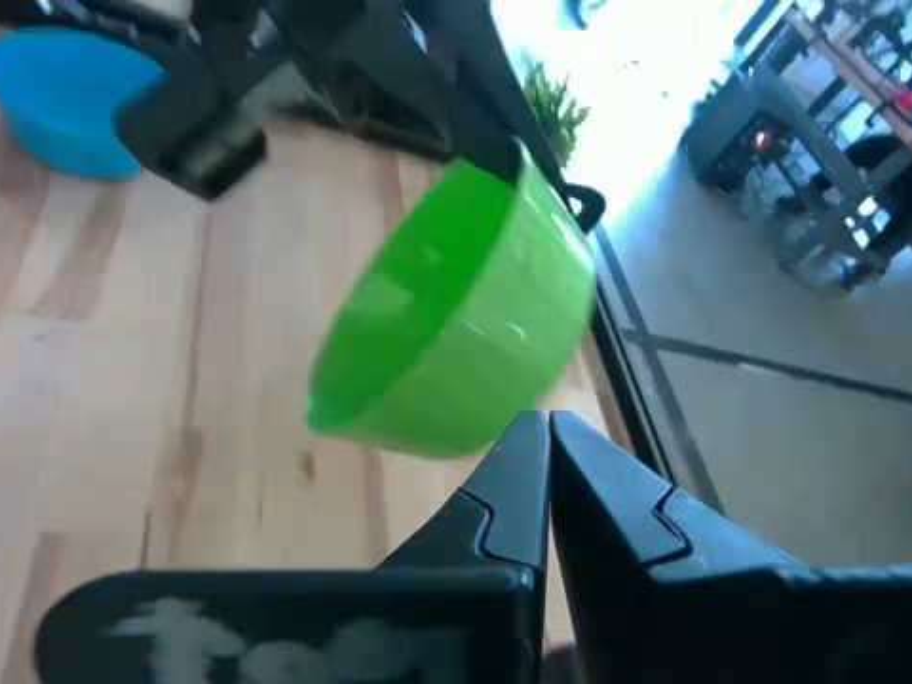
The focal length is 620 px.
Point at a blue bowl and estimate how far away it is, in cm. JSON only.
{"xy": [63, 75], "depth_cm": 45.0}
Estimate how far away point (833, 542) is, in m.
2.011
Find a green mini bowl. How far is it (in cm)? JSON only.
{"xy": [456, 331], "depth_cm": 16.2}
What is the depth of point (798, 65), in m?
3.515
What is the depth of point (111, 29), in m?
0.520
